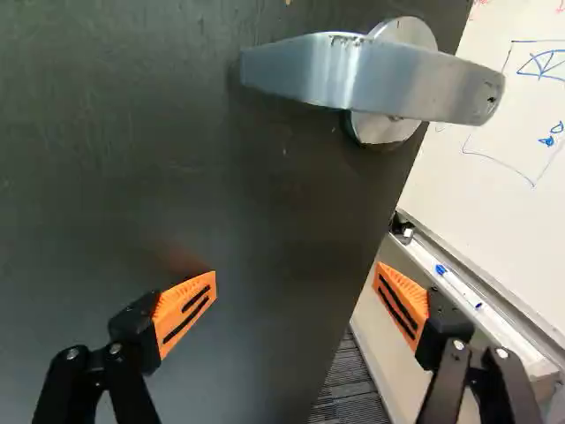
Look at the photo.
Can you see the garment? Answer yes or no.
No.
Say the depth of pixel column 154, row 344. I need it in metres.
The camera is 0.111m from pixel column 154, row 344.
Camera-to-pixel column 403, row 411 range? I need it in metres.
Maybe 0.747m.
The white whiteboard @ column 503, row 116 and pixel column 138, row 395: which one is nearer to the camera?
Pixel column 138, row 395 is nearer the lens.
